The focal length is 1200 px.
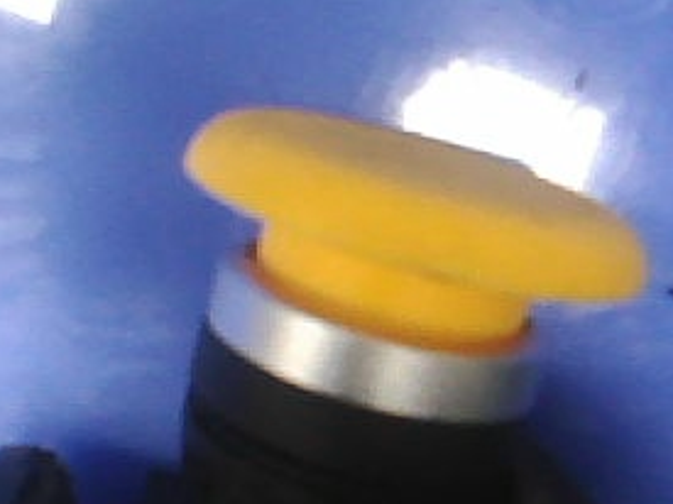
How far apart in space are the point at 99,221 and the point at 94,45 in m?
0.017

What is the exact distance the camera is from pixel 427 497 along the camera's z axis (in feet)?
0.325

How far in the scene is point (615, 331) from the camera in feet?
0.406

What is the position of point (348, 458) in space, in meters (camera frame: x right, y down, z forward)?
(0.001, 0.017, 0.097)

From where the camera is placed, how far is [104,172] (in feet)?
0.392

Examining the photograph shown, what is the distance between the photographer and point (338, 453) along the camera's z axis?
0.318 feet

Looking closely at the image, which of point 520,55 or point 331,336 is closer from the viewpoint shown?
point 331,336

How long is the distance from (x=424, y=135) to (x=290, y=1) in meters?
0.020

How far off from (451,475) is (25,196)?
5.1 cm

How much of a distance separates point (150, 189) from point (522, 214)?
4.0 centimetres

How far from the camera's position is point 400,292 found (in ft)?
0.327

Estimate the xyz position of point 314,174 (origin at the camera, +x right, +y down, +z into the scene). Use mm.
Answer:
(-2, -6, 99)

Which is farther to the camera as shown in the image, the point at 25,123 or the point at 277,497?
the point at 25,123

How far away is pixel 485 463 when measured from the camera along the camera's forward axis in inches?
4.04

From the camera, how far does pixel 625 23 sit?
0.118 metres

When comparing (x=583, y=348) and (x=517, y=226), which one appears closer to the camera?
(x=517, y=226)

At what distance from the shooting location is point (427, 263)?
0.096 meters

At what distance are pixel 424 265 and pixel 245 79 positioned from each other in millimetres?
33

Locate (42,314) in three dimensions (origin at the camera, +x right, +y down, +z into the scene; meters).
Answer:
(-0.030, 0.006, 0.122)

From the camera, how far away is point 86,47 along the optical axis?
118 mm
